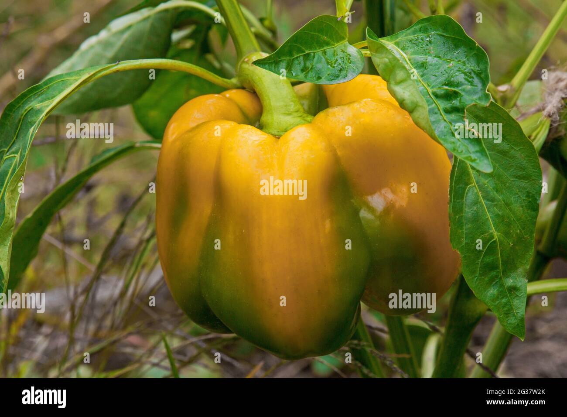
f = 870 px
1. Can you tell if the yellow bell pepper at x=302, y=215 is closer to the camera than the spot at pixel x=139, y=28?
Yes
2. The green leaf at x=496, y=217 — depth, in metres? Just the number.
0.251
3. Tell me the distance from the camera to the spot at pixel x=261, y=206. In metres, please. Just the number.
0.261
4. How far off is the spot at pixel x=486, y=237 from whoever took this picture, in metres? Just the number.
0.252
